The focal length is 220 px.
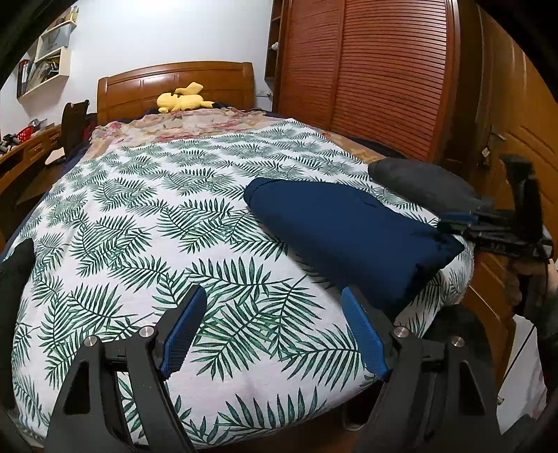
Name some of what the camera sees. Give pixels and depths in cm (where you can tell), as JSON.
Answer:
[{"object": "black garment", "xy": [14, 278]}, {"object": "grey folded garment", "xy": [425, 184], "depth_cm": 44.1}, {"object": "yellow plush toy", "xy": [183, 99], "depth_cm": 125.8}, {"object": "wooden wardrobe", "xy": [383, 69], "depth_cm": 65.9}, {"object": "leaf-print bedsheet", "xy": [157, 209], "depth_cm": 38.3}, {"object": "folded navy garment", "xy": [341, 226]}]

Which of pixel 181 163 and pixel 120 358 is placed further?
pixel 181 163

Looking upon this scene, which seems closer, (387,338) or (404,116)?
(387,338)

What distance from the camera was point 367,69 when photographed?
73.2 cm

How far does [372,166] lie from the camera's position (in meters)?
0.55

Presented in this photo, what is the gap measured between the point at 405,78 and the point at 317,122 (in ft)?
2.15

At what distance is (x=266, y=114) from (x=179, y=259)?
140.1cm

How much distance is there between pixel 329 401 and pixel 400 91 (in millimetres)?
1019

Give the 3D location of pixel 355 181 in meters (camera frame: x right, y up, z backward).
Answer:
(0.229, 0.148, -0.566)

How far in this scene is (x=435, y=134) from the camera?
58.1 cm

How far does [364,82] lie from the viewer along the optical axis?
2.567 feet

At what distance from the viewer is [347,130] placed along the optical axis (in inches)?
39.13

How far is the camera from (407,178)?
0.47m

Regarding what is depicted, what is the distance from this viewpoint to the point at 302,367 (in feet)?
0.57

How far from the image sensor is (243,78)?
1.52 metres

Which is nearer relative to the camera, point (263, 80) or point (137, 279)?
point (137, 279)

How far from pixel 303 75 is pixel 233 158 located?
1.00 metres

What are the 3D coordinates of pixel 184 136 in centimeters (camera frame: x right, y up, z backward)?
(-44.5, 48.5, -92.4)
